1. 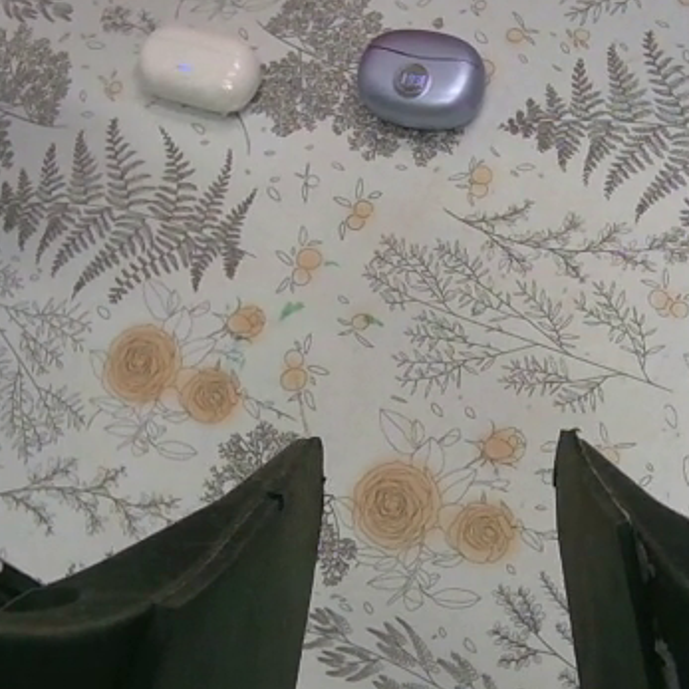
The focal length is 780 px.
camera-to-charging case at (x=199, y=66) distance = 393 millimetres.
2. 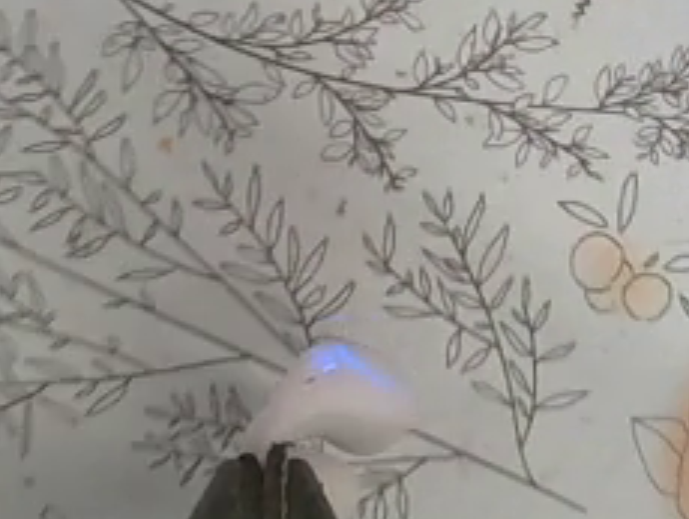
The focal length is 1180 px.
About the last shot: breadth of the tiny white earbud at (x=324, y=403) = 24 millimetres.
